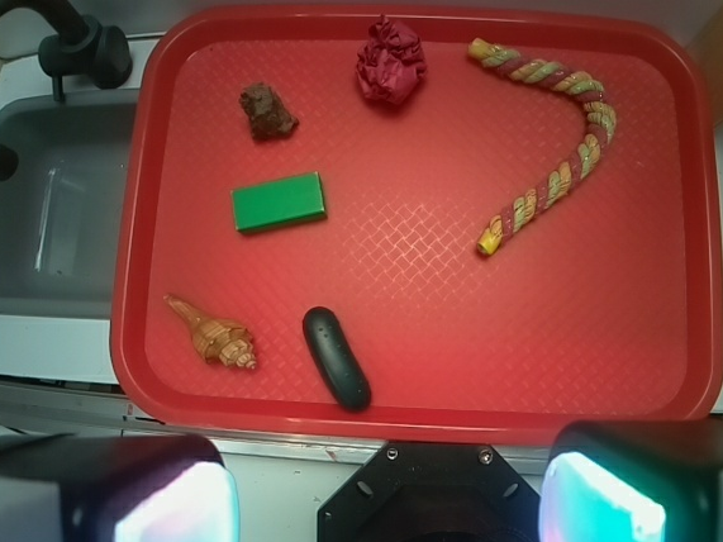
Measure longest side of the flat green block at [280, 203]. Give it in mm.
62mm

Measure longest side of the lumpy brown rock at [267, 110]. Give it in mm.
39mm

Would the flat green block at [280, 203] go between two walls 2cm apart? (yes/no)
No

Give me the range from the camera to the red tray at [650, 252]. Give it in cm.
29cm

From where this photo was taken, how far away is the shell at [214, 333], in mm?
258mm

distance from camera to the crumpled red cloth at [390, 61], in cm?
27cm

